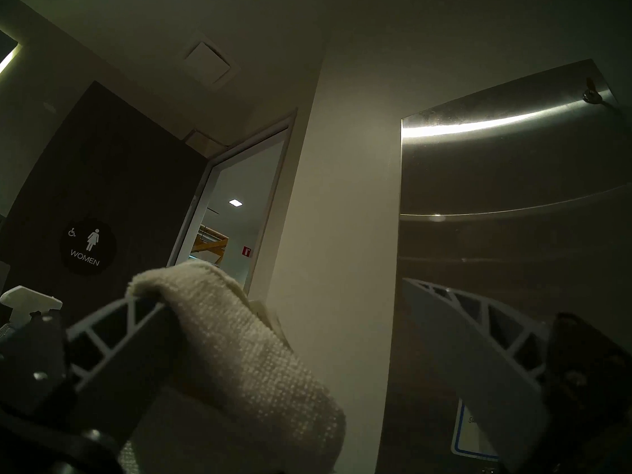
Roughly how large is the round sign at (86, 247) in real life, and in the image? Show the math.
Physical size ≈ 29.0 cm
Endpoints: (60, 252), (116, 242)
Apparent size = √((116 − 60)² + (252 − 242)²) = 57 px
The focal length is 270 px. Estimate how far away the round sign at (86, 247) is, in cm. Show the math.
Depth = focal length × physical size / apparent size = 270 × 29.0 / 57 = 137.4 cm
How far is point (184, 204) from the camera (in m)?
1.83
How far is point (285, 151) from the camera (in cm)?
133.9
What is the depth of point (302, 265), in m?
0.53
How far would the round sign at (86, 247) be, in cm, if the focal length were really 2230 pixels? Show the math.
Depth = focal length × physical size / apparent size = 2230 × 29.0 / 57 = 1134.6 cm
